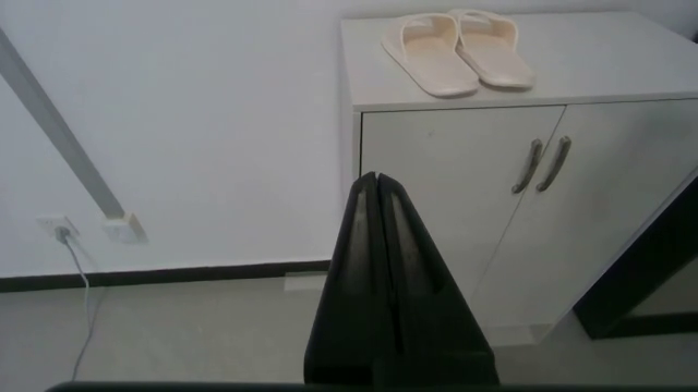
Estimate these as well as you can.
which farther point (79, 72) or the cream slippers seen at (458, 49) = point (79, 72)
